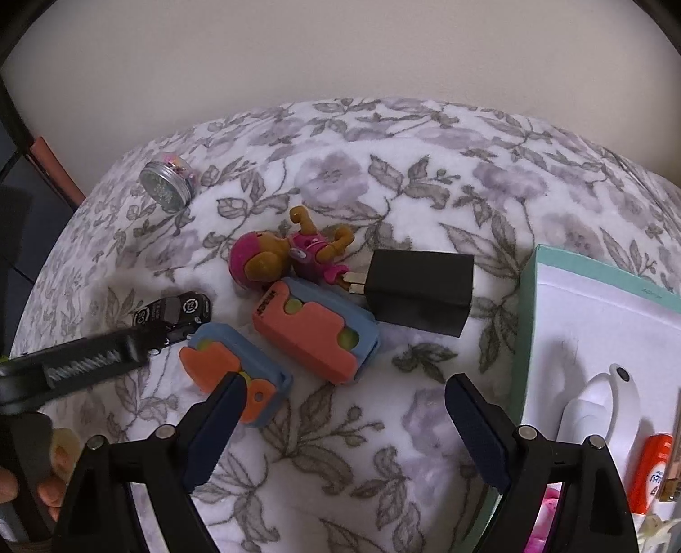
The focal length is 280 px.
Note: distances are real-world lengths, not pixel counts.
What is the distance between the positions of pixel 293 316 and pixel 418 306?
0.216ft

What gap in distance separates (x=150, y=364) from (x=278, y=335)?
4.91 inches

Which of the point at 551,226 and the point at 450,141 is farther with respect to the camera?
the point at 450,141

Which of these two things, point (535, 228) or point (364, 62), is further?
point (364, 62)

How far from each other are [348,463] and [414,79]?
15.80 inches

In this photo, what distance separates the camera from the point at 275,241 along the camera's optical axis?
167 millimetres

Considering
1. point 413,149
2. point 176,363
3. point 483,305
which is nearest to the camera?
point 483,305

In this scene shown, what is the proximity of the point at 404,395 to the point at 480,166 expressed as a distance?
200mm

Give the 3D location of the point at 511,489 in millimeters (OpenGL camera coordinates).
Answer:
(42, -51, -42)

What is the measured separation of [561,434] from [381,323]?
0.409ft

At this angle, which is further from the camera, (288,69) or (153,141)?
(153,141)

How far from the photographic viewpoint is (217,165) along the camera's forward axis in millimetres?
304

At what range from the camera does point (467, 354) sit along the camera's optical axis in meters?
0.136

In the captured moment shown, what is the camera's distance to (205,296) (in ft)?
0.610

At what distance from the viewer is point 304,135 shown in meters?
0.291

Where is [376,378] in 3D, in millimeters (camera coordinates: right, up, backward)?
(19, -55, -141)

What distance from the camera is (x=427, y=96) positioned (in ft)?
0.977

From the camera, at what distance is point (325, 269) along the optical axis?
0.536 ft

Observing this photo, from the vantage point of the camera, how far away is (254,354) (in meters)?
0.145

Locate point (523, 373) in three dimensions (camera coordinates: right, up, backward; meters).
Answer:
(0.086, -0.043, -0.102)

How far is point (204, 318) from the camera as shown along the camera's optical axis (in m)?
0.175

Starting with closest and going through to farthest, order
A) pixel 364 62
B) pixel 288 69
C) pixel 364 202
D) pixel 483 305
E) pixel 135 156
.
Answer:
pixel 483 305 → pixel 364 202 → pixel 364 62 → pixel 288 69 → pixel 135 156

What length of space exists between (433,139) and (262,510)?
1.076 ft
